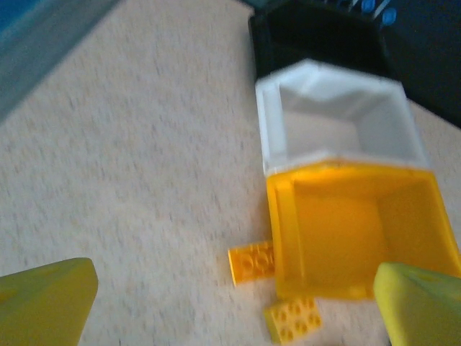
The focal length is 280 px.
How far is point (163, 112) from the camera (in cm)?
32.2
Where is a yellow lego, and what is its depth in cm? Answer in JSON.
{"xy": [252, 261], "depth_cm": 26.4}
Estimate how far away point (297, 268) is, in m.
0.25
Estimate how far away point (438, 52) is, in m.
0.42
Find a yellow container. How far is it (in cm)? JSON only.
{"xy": [344, 218], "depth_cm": 34.0}
